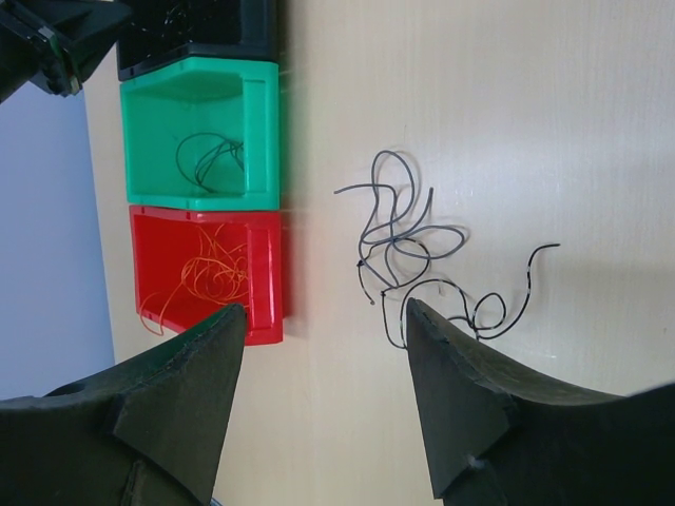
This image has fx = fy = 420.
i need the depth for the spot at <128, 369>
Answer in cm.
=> Its depth is about 8.6 cm.
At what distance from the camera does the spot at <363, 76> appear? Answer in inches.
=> It's 12.3 in away.
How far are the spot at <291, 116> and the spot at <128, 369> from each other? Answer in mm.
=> Around 319 mm.
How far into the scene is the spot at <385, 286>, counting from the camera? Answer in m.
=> Estimated at 0.324 m.
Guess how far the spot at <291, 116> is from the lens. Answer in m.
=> 0.369 m, roughly.
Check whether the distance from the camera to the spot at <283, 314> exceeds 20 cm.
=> Yes.
